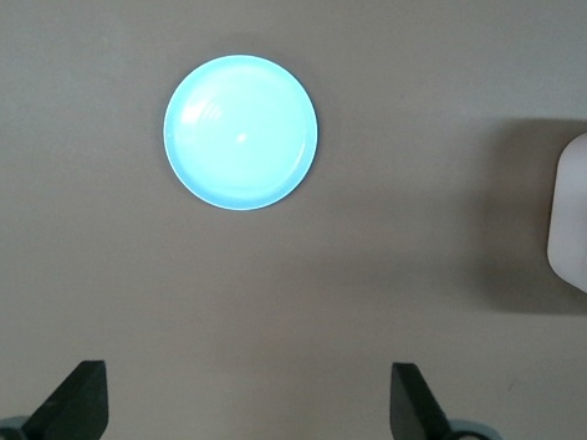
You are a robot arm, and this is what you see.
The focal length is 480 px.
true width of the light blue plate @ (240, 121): 0.18 meters
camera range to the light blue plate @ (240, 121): 0.59 meters
